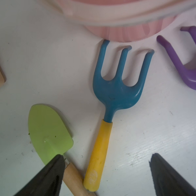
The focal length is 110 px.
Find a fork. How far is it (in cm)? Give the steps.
Position in the image: (118, 84)
Edges: (85, 187), (128, 45)
Span in pixels = √((128 − 85)² + (187 − 45)²) = 148 px
True span ≈ 20.3 cm
Depth = focal length × true span / span in pixels = 110 × 20.3 / 148 = 15.1 cm
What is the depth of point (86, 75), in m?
0.177
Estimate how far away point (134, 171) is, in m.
0.174
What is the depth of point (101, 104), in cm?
17.6
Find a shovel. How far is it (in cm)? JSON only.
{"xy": [49, 130], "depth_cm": 18.0}
